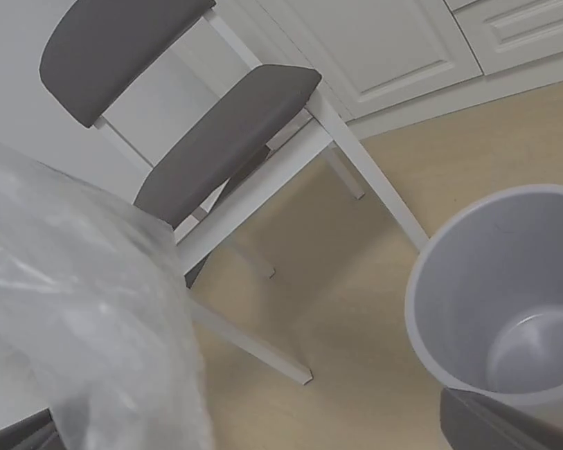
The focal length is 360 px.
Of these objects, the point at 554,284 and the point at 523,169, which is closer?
the point at 554,284

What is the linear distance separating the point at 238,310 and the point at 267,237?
260 mm

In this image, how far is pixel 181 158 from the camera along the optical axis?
0.606m

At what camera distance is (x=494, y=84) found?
2.530ft

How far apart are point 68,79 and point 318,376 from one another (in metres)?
0.790

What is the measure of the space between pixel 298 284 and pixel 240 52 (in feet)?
1.833

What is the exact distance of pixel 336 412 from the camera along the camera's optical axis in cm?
59.3

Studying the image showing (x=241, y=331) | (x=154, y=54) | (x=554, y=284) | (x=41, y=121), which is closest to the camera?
(x=554, y=284)

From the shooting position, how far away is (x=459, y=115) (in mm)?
870

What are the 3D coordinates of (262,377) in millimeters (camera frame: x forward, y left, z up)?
(770, 40, -342)

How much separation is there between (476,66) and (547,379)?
0.681 m

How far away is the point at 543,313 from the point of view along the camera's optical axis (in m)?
0.438

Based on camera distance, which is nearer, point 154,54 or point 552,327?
point 552,327

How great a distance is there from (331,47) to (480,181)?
0.502 m

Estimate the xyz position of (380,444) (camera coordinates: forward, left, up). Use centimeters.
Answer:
(50.1, -15.7, -34.3)

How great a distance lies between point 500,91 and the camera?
777 mm

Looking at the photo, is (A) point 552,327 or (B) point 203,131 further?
(B) point 203,131

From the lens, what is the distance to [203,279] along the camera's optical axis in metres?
1.276

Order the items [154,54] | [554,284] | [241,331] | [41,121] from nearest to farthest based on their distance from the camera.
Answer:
[554,284] → [241,331] → [154,54] → [41,121]

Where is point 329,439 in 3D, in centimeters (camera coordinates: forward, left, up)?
(56.6, -8.5, -37.0)

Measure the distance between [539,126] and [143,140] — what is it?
1211 mm

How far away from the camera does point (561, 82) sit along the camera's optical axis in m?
0.672

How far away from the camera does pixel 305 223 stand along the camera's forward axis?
105.3cm
